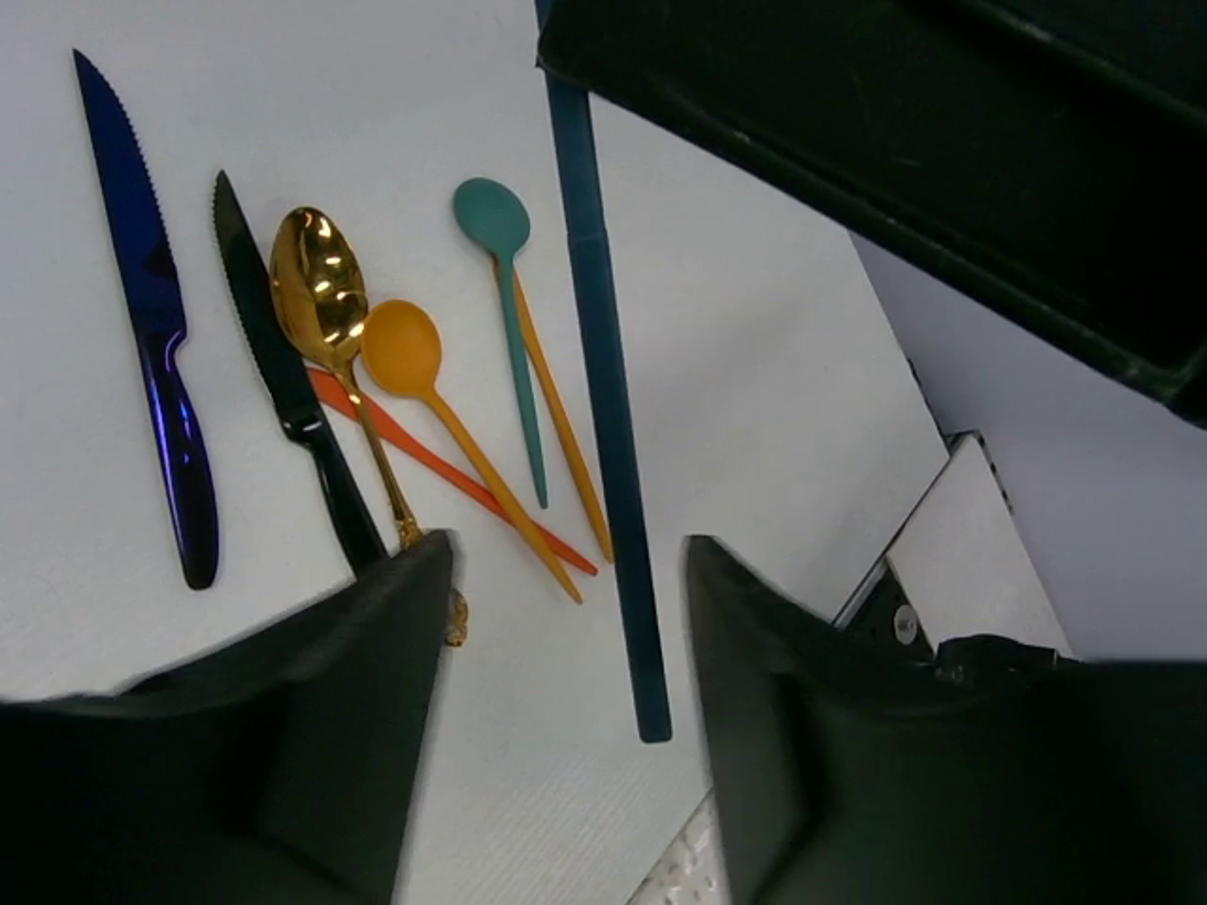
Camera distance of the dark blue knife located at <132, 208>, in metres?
0.287 meters.
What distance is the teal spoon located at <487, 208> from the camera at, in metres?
0.377 meters.
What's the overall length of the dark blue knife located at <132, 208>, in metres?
0.200 meters.
